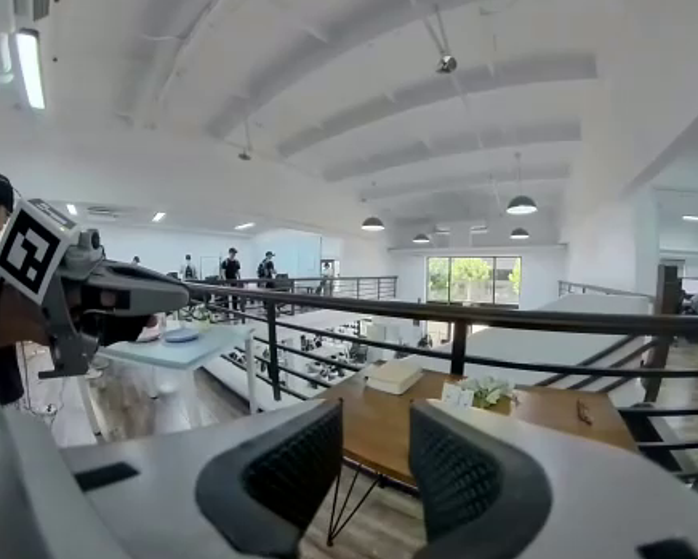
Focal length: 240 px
Give me the depth of the spot located at (461,393). A rough figure will do. Answer: about 2 feet
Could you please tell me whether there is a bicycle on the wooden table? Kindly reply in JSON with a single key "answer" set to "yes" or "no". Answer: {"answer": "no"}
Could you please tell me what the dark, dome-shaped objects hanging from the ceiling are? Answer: Pendant lamps
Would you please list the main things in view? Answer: Wooden table, railing, plant, hanging lamps, window, people, gripper
